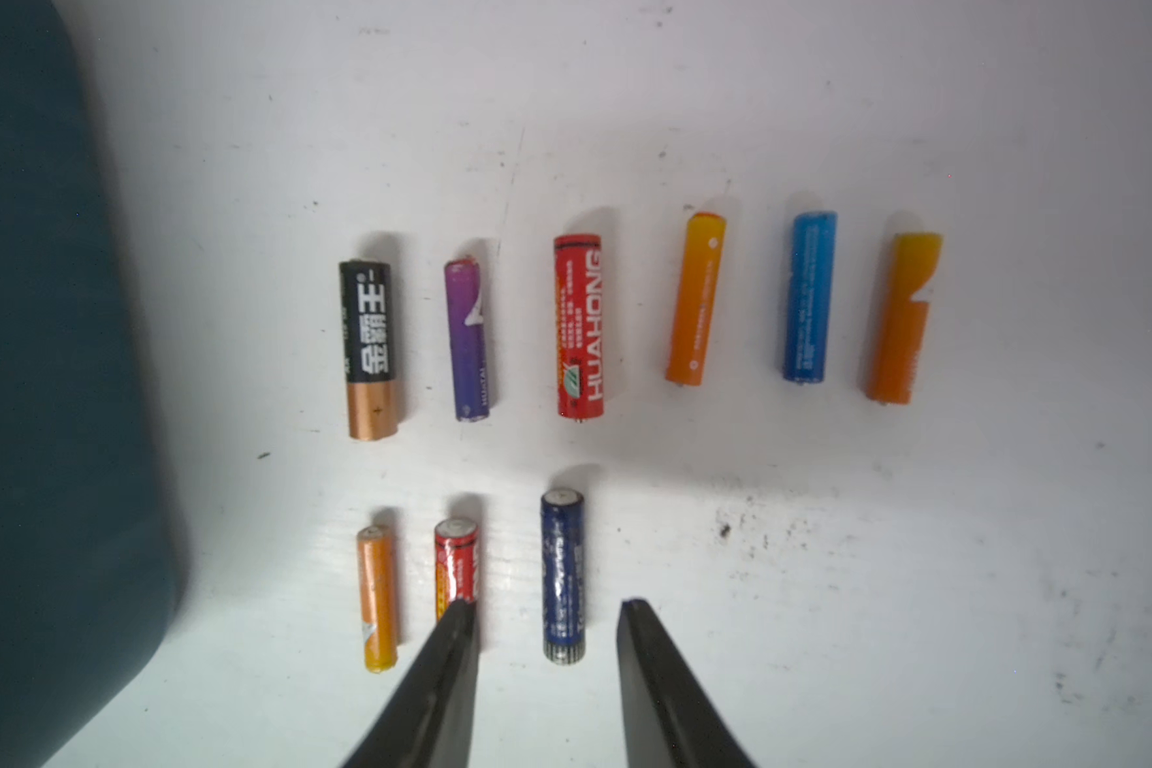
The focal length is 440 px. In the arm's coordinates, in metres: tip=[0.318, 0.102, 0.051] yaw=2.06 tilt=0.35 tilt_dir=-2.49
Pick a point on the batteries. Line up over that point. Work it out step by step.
Batteries: pixel (577, 328)
Where the gripper would land: (546, 548)
Offset right in the image ≈ 0.009 m
Offset up in the image ≈ 0.059 m
Image right, in the arm's axes = (cos(yaw), sin(yaw)) = (cos(2.06), sin(2.06)) = (-0.470, 0.883)
Image up, in the arm's axes = (-sin(yaw), cos(yaw)) = (-0.883, -0.470)
Move = offset right × image right + offset up × image up = 0.009 × (-0.470, 0.883) + 0.059 × (-0.883, -0.470) = (-0.056, -0.020) m
New position = tip + move = (0.318, 0.102) + (-0.056, -0.020) = (0.262, 0.082) m
Distance to move = √((-0.056)² + (-0.020)²) = 0.059 m
Already lined up (within 0.02 m)? 0.059 ≥ 0.02, so no
